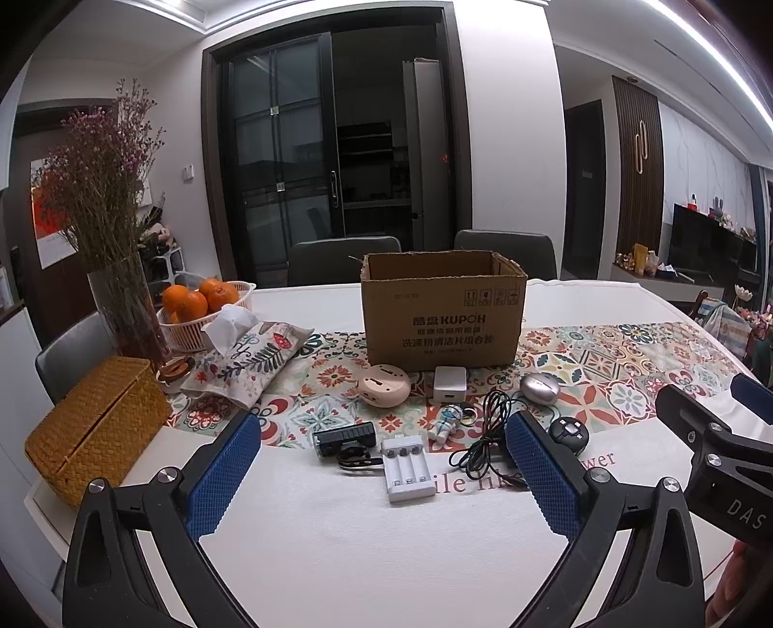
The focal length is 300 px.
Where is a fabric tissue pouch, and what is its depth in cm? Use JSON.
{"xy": [237, 376], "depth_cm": 36.8}
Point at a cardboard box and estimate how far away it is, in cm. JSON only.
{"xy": [449, 308], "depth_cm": 38.7}
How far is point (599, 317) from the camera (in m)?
0.553
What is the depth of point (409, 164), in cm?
158.0
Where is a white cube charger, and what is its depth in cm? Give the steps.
Pixel: (449, 389)
Edges: (433, 385), (466, 386)
Apparent size = sqrt((466 - 433)^2 + (386 - 385)^2) = 33 px
Physical size: about 4.3 cm
Distance from the camera = focal length * physical size / apparent size = 300 * 4.3 / 33 = 39.1 cm
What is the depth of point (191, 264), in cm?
166.5
